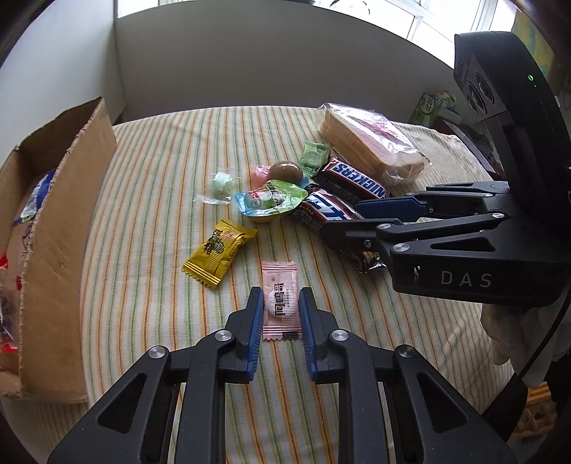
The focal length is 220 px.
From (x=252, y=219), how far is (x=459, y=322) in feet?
0.626

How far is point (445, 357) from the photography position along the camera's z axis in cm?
11.3

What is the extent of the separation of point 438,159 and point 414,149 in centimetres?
13.7

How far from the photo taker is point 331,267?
14.4 centimetres

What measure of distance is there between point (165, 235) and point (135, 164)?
0.098 meters

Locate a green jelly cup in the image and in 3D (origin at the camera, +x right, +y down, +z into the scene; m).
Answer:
(271, 202), at (-0.006, -0.023, 0.141)

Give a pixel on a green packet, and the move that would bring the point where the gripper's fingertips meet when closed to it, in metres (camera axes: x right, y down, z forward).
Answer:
[313,155], offset (0.030, -0.112, 0.066)

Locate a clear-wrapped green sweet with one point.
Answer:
[220,186]

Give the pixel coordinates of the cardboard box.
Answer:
(61,228)

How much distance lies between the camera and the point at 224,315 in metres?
0.117

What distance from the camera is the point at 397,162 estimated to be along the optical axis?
6.71 inches

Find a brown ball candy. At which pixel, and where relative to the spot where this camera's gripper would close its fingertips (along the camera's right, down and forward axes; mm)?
[286,171], offset (4, -86, 36)

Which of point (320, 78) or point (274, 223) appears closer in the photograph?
point (274, 223)

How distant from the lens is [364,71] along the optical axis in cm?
55.3

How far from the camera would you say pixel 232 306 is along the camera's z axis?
12.0 cm

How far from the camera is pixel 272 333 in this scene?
113 mm

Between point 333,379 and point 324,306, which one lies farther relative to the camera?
point 324,306

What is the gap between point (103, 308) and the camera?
0.101 meters

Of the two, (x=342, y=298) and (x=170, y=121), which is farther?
(x=170, y=121)

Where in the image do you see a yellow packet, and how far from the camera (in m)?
[218,250], 0.129 m

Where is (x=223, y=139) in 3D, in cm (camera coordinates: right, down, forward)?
(-5.8, -9.8, 19.9)

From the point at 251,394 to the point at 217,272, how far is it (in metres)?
0.073

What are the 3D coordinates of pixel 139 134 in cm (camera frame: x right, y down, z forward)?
(-16.2, -11.8, 19.2)
